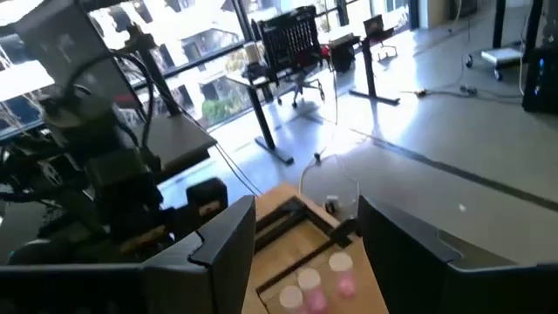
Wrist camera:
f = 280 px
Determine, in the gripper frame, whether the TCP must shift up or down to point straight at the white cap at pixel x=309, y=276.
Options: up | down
down
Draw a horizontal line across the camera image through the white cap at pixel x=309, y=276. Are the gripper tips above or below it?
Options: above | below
above
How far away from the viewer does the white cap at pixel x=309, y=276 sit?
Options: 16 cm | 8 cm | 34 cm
34 cm
